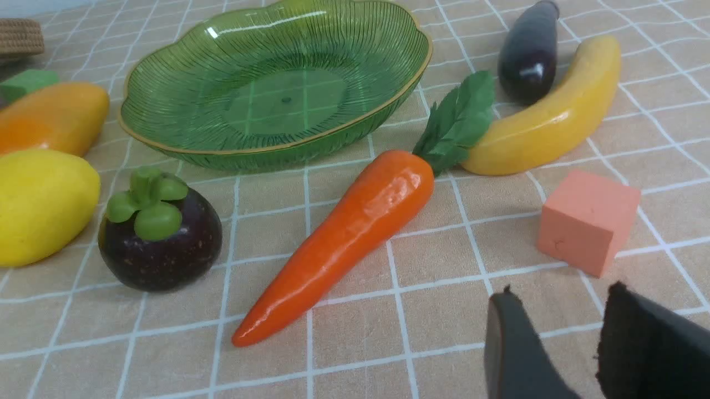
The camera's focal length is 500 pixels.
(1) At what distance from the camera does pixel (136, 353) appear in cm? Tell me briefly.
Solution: That's 26.8 cm.
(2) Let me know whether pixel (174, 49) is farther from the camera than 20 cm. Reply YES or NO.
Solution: YES
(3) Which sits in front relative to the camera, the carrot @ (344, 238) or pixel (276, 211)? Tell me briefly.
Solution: Should be the carrot @ (344, 238).
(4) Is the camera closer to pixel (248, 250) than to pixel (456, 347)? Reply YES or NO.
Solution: NO
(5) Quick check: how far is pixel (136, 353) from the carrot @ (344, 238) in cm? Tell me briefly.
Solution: About 12.5 cm.
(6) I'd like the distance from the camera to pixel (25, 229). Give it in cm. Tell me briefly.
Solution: Estimated at 29.9 cm.
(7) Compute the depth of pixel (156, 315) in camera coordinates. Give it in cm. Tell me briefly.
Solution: About 28.4 cm from the camera.
